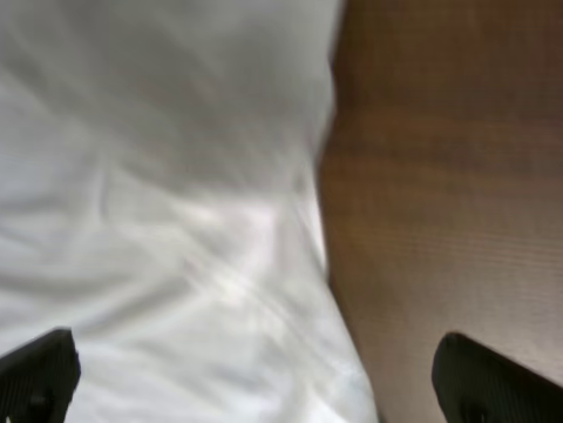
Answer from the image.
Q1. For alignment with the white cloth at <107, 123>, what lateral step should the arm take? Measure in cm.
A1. left by 7.5 cm

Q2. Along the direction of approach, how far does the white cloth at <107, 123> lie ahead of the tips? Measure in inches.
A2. approx. 4.7 in

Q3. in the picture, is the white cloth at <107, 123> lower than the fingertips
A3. no

